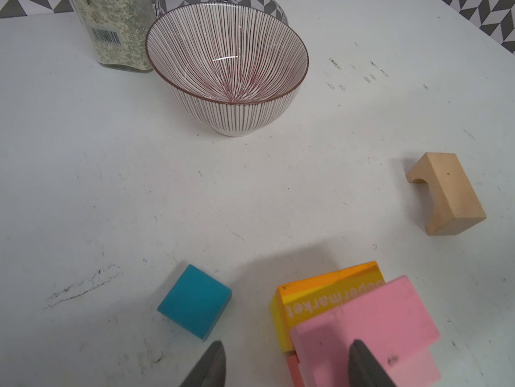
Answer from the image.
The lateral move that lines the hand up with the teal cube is 0.050 m to the left.
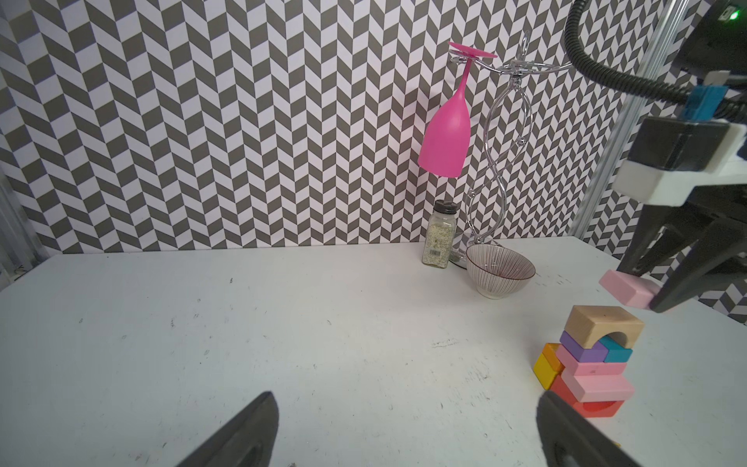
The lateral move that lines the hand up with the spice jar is 0.073 m to the right.
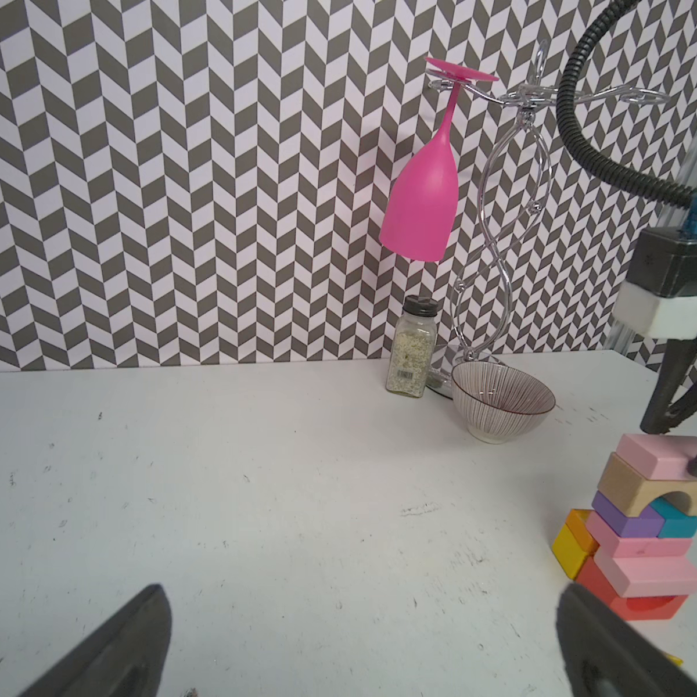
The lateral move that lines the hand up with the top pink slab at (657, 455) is 0.192 m to the right.
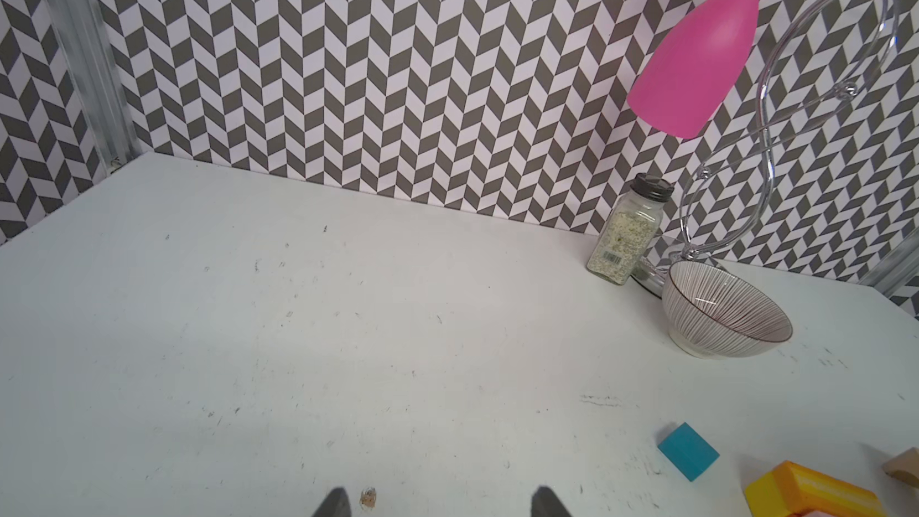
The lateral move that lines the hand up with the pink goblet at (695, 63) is 0.245 m to the right.
